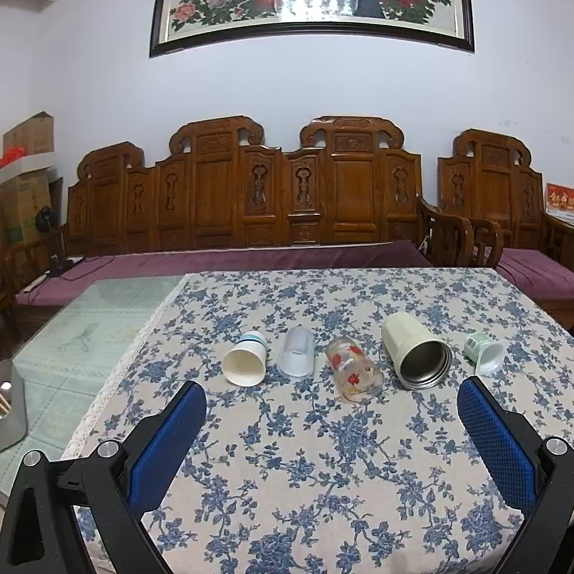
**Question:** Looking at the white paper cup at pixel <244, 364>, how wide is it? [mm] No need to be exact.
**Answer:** 88 millimetres

